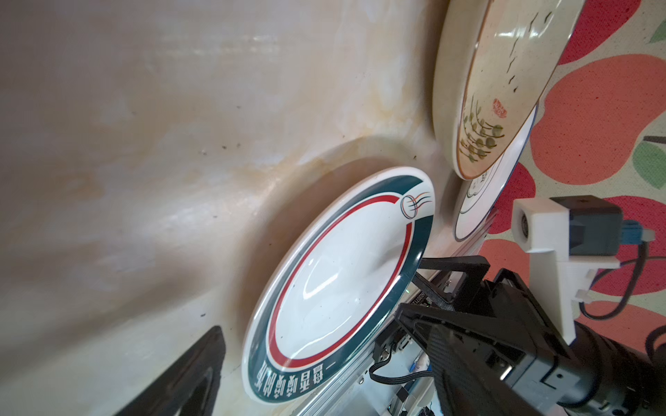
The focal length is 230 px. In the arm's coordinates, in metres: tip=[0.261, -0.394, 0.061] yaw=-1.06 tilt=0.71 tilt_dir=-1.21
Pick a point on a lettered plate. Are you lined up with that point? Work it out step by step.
Lettered plate: pixel (341, 279)
Where the gripper would land, going straight down: (281, 283)
Gap right in the picture ≈ 0.049 m
Gap up in the picture ≈ -0.040 m
Picture right, in the arm's axes = (cos(yaw), sin(yaw)) = (cos(-1.06), sin(-1.06)) = (0.489, -0.872)
Picture up, in the arm's axes = (-sin(yaw), cos(yaw)) = (0.872, 0.489)
Move = gap right × picture right + gap up × picture up = 0.049 × (0.489, -0.872) + (-0.040) × (0.872, 0.489) = (-0.011, -0.062) m
Target = tip + move = (0.261, -0.394) + (-0.011, -0.062) = (0.250, -0.456) m
Distance to move = √((-0.011)² + (-0.062)²) = 0.063 m
Lined up (within 0.02 m)? 0.063 ≥ 0.02, so no
